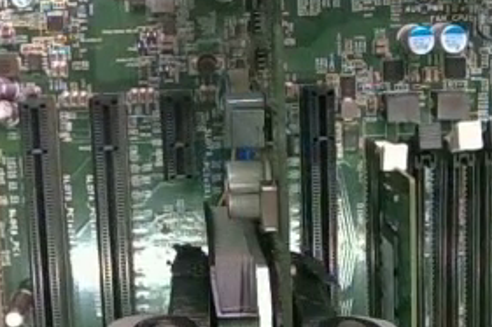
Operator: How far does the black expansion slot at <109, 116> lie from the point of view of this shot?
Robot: approx. 20.3 cm
